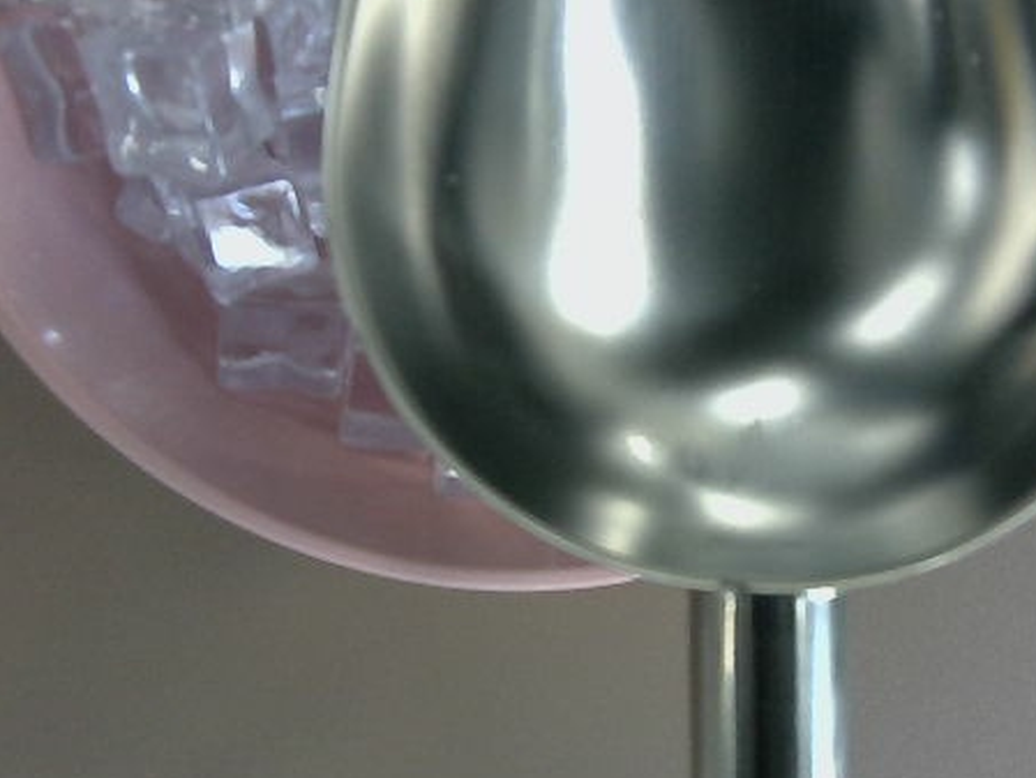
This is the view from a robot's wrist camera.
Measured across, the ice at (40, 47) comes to 12 millimeters.
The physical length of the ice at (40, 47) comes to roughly 24 millimeters.
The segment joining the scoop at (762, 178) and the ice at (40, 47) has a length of 136 millimeters.
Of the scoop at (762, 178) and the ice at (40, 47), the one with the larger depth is the ice.
